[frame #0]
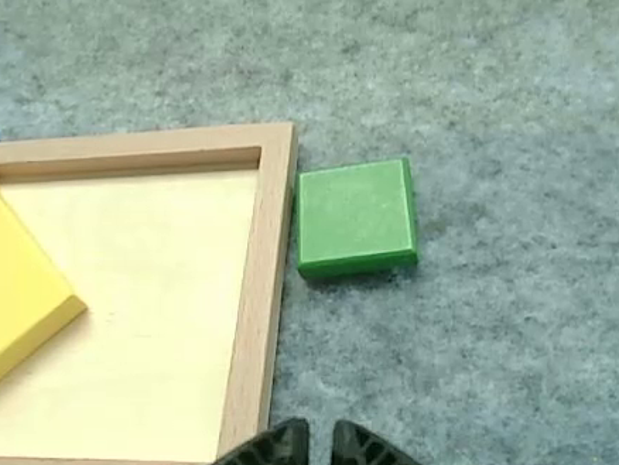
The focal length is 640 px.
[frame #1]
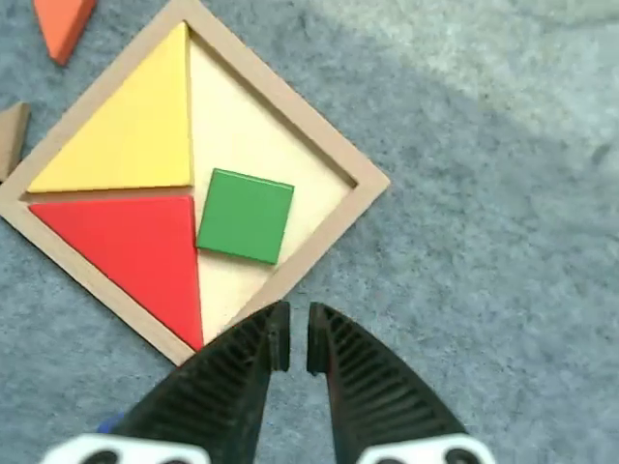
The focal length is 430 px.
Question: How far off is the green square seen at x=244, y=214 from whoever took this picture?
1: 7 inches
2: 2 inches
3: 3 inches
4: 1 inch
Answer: 1: 7 inches

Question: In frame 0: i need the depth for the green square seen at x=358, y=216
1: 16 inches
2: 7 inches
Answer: 2: 7 inches

